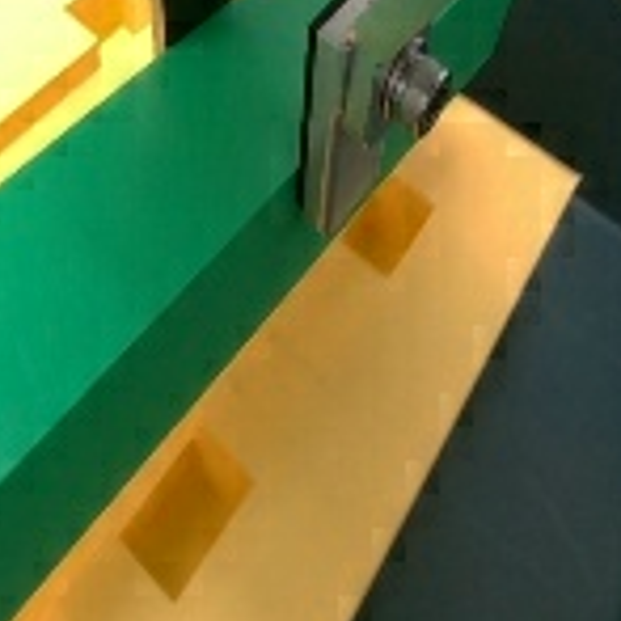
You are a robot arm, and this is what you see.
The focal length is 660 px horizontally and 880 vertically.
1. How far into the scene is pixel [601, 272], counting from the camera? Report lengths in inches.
About 12.3 in from the camera.
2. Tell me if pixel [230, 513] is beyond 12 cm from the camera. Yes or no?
Yes
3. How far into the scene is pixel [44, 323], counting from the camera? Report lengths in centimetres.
The depth is 10.3 cm.
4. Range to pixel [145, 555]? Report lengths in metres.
I'd say 0.177 m.
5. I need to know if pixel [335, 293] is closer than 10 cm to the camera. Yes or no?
No
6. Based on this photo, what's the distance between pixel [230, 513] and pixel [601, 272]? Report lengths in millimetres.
approx 203 mm
